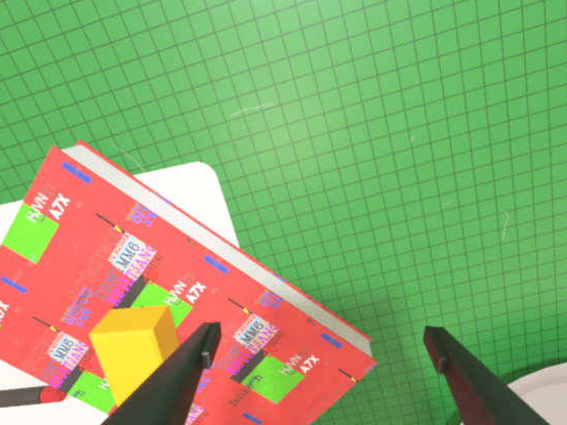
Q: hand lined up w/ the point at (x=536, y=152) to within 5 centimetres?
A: no
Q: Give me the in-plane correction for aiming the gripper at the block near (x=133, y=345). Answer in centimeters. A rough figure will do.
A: Move 8 centimetres to the left and 4 centimetres down to align with the block near (x=133, y=345).
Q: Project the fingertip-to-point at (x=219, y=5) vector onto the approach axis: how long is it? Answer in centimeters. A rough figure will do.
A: 8 centimetres along the approach axis.
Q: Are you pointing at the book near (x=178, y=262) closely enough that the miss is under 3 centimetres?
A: no
